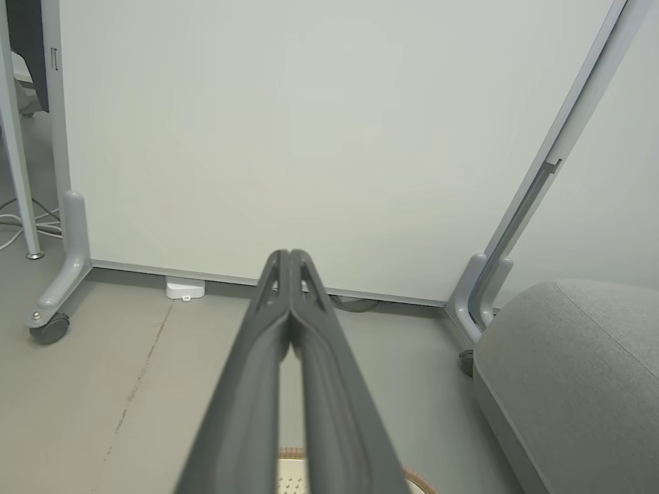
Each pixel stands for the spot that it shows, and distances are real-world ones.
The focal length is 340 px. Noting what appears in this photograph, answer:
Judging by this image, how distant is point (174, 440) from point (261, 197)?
47.9 centimetres

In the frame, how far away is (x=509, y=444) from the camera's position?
0.61m

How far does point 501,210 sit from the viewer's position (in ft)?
2.72

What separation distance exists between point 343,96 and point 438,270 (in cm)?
50.4

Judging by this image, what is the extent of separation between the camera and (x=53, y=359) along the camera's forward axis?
0.58 m

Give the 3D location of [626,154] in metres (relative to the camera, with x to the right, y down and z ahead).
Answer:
(0.677, -0.213, 0.792)

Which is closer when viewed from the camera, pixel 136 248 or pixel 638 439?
pixel 638 439

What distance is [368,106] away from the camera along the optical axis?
0.66 metres

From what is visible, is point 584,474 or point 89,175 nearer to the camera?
point 584,474

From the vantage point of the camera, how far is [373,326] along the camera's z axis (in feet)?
3.01

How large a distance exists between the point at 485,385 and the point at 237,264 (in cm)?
58.2

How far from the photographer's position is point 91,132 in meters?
0.60

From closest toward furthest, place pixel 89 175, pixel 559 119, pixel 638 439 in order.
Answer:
pixel 638 439 → pixel 89 175 → pixel 559 119

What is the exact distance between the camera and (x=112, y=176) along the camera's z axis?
2.118 ft

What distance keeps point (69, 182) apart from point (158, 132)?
22.6 centimetres

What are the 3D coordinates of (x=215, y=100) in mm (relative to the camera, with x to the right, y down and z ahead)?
(-214, -276, 605)

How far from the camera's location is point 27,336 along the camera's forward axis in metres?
0.61

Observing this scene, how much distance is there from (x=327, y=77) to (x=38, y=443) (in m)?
0.78

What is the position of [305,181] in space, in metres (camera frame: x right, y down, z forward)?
(-0.050, -0.141, 0.716)

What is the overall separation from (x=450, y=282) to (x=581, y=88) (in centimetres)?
51.5

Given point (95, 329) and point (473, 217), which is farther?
point (473, 217)

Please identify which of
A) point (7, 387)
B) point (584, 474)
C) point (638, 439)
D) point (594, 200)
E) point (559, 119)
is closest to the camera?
point (638, 439)

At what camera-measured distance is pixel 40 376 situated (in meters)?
0.55
